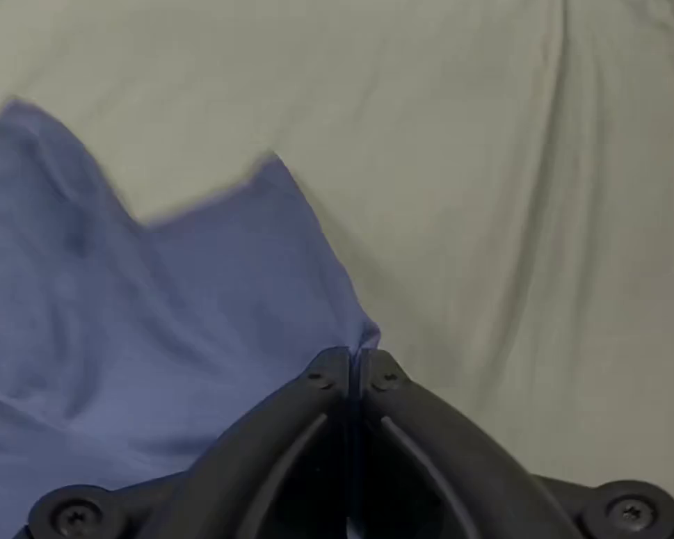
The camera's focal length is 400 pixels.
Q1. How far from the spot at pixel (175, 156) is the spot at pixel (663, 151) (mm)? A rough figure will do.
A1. 394 millimeters.

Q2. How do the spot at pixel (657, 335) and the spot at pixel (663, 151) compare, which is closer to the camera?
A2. The spot at pixel (657, 335).

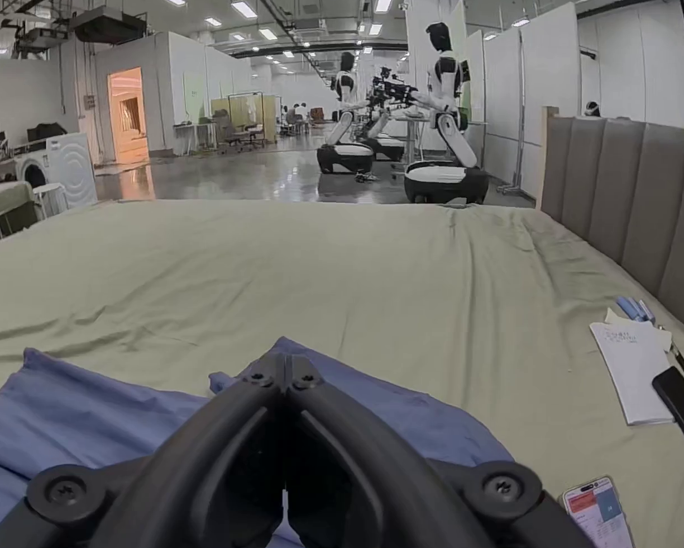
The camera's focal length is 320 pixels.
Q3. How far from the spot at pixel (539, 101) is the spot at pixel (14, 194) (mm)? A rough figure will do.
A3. 4328 millimeters.

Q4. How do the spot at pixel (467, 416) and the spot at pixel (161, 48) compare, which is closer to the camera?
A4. The spot at pixel (467, 416).

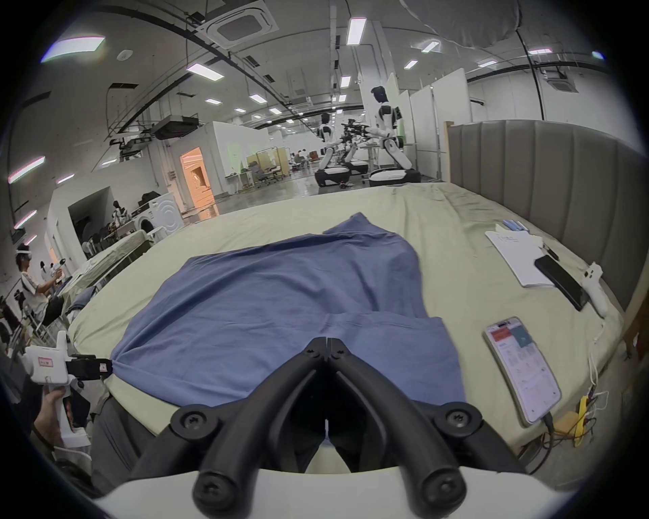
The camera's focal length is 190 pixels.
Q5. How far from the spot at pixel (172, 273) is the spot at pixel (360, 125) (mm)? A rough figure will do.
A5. 2411 millimeters.

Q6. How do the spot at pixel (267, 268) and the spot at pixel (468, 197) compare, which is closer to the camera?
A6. The spot at pixel (267, 268).

